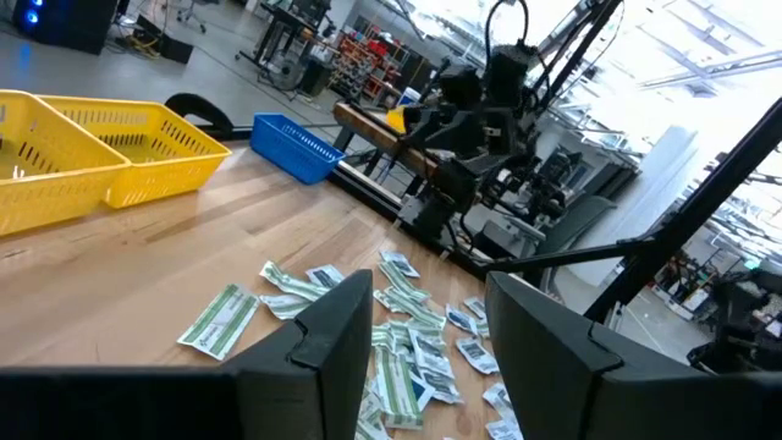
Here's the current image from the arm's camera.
Q: Were the two exactly the same model, which would appear tinier in this gripper's view, the white packet at (477, 355) or the pale green-striped strip packet at (215, 330)?
A: the white packet
Q: Seen from the camera, does reaching the pale green-striped strip packet at (215, 330) from its right put the hand between the white packet at (477, 355) and the pale green-striped strip packet at (215, 330)?
A: yes
Q: In which direction, leftward or rightward from the camera, would a sideways sweep of the white packet at (477, 355) bring it into contact with the pale green-striped strip packet at (215, 330)?
A: leftward
